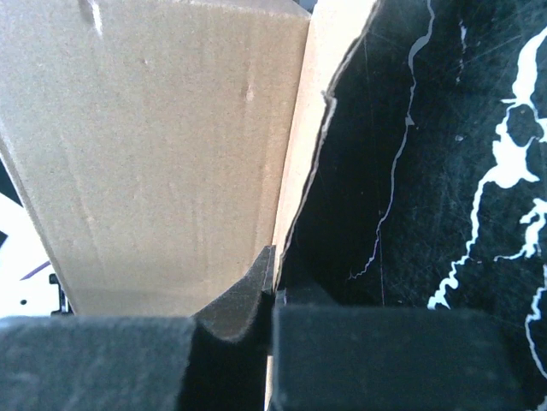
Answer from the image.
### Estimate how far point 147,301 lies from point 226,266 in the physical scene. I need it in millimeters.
47 millimeters

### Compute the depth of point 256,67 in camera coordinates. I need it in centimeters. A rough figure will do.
10 centimeters

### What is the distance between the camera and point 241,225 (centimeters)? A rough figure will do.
14 centimeters

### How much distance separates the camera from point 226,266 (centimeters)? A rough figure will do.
16 centimeters

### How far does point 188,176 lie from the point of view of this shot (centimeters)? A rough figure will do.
12 centimeters

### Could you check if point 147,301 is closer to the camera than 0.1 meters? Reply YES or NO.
NO

